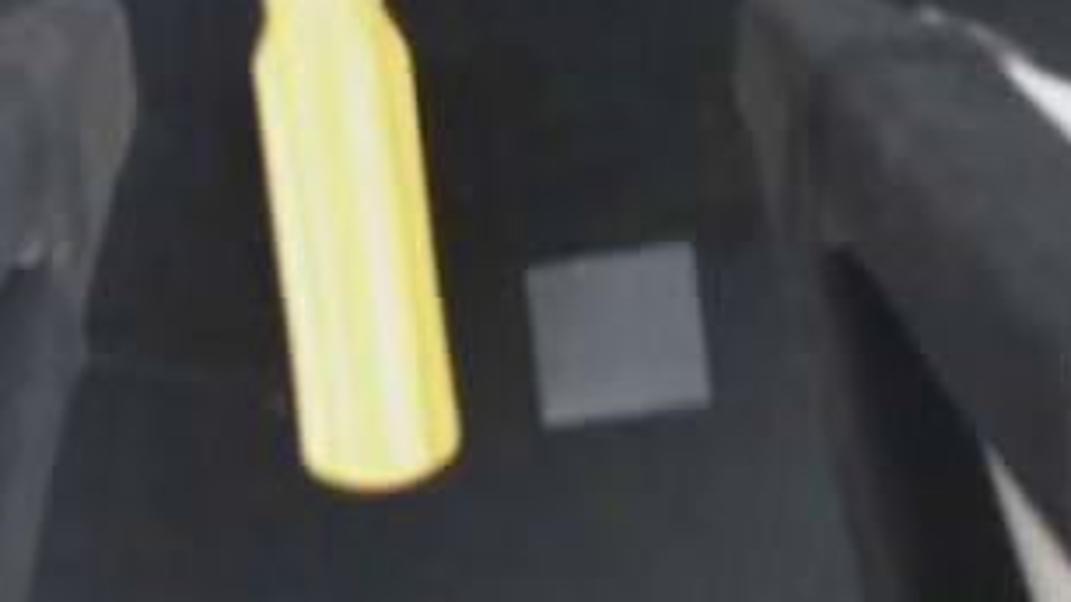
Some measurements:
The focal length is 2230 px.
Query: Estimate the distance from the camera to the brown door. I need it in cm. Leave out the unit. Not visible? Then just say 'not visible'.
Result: not visible
Query: Please work out how wide the grey square is. I need it in cm. Leave out the unit. Not visible? Then just say 'not visible'.
Result: 2.1
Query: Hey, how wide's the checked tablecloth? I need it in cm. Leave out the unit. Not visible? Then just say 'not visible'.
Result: not visible
